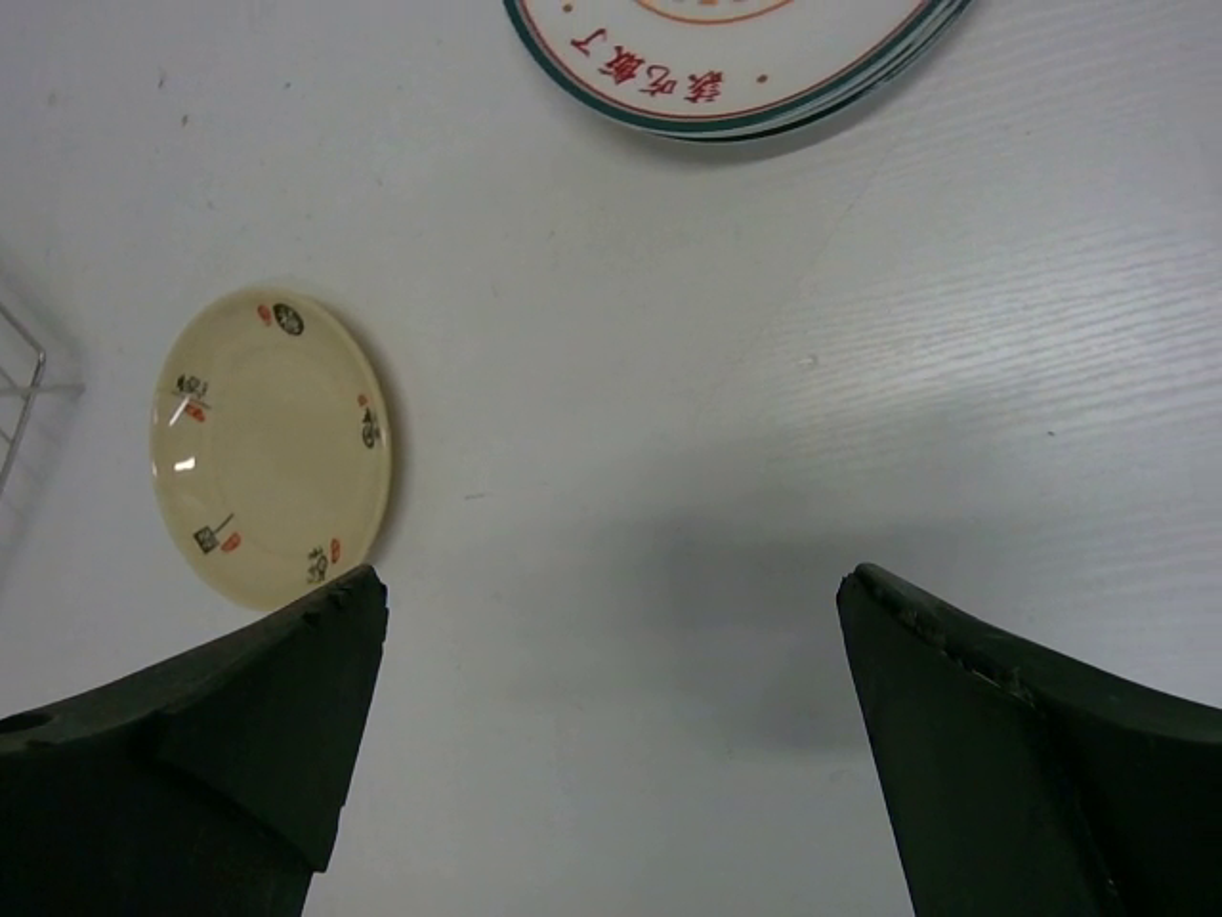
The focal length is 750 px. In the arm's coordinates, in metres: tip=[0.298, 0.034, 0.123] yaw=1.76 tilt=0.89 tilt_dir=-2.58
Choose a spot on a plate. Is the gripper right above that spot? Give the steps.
Plate: at (270, 405)
Spot straight below the gripper: (768, 515)
Gap right in the picture ≈ -0.238 m
Gap up in the picture ≈ 0.047 m
Picture right, in the arm's axes = (cos(yaw), sin(yaw)) = (cos(1.76), sin(1.76)) = (-0.188, 0.982)
Picture up, in the arm's axes = (-sin(yaw), cos(yaw)) = (-0.982, -0.188)
Move = gap right × picture right + gap up × picture up = -0.238 × (-0.188, 0.982) + 0.047 × (-0.982, -0.188) = (-0.001, -0.243) m
Target = tip + move = (0.298, 0.034) + (-0.001, -0.243) = (0.297, -0.209) m
Length of the move = √((-0.001)² + (-0.243)²) = 0.243 m
Lined up (within 0.02 m)? 0.243 ≥ 0.02, so no
